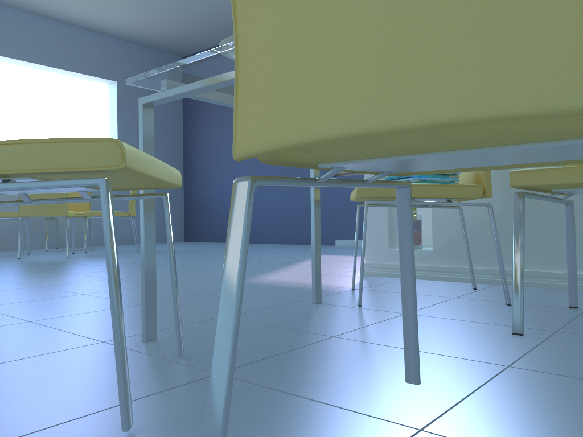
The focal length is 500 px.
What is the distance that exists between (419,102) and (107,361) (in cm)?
86

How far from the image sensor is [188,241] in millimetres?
6786

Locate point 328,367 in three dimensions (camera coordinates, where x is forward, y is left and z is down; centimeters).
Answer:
(93, -7, 27)

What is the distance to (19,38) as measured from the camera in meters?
5.25

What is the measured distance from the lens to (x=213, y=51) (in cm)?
93

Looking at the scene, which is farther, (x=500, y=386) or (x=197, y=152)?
(x=197, y=152)

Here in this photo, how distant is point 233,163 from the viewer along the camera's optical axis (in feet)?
20.4

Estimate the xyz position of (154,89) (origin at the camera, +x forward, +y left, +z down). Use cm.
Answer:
(117, 32, -30)

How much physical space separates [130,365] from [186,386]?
7.1 inches

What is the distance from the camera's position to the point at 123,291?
6.50 ft

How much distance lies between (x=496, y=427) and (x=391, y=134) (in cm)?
46

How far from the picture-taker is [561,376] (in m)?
0.85

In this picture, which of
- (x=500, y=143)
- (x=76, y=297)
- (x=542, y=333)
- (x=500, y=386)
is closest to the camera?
(x=500, y=143)

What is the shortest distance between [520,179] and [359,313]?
1.89 ft

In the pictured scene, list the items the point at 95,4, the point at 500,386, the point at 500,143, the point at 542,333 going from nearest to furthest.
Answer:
the point at 500,143 → the point at 500,386 → the point at 542,333 → the point at 95,4

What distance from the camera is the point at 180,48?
21.2 feet

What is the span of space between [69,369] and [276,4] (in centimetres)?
79

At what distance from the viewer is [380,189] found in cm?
155

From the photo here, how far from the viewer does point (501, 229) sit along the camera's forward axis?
2014mm

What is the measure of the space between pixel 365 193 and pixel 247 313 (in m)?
0.51

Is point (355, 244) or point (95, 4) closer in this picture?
point (355, 244)

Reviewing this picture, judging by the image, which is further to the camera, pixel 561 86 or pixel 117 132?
pixel 117 132

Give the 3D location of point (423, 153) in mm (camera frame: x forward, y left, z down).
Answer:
(468, -122, -60)
